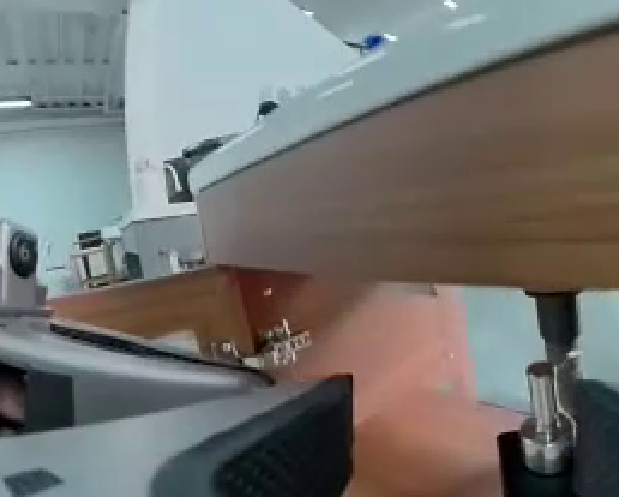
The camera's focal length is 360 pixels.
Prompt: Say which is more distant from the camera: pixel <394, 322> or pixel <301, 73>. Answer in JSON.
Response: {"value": "pixel <301, 73>"}

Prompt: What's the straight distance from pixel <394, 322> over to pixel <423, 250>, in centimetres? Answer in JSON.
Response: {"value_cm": 40.6}

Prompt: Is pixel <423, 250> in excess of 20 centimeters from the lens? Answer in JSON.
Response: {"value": false}

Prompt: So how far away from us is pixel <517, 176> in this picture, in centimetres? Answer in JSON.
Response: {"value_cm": 9.3}

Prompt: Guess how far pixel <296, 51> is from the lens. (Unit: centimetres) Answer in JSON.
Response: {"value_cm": 423.2}

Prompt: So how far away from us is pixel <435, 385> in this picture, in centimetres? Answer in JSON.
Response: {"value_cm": 55.9}

